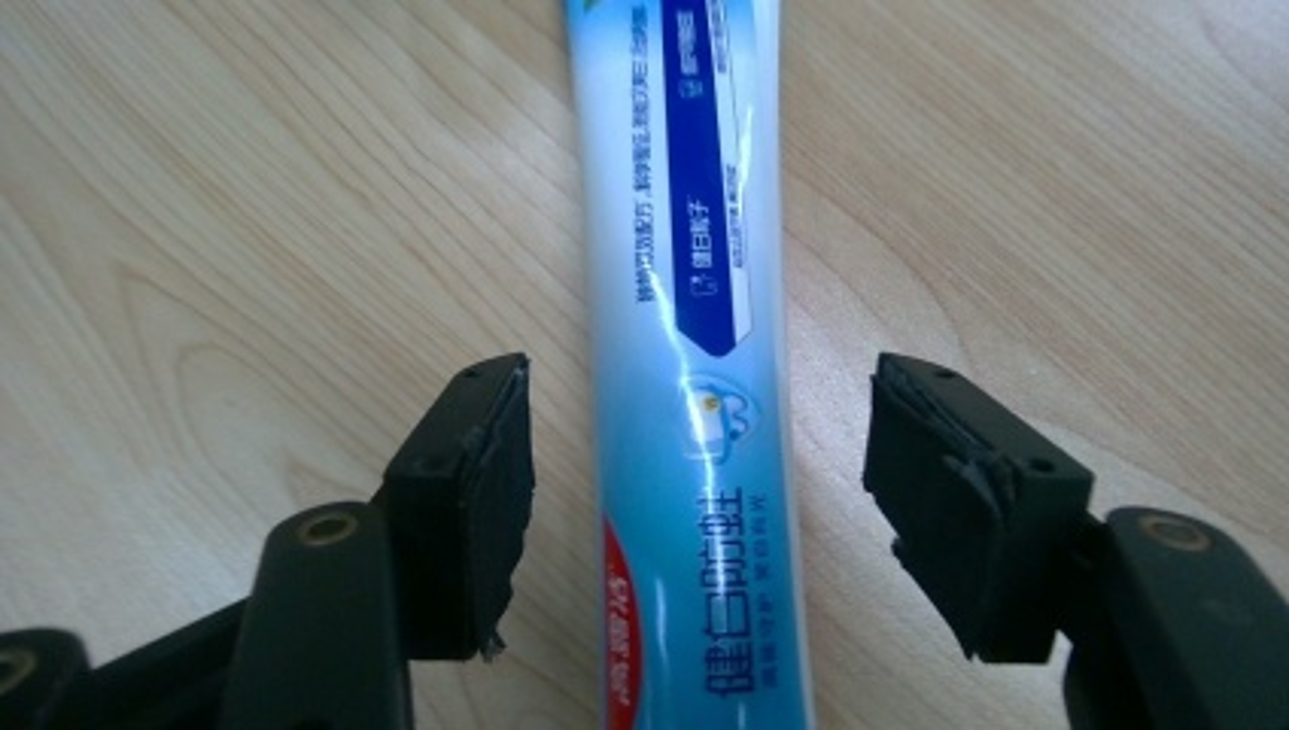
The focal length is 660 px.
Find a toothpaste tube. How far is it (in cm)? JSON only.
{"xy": [685, 378], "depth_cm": 12.0}
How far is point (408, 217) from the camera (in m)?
0.168
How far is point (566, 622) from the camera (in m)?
0.144
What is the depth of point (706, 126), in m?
0.138
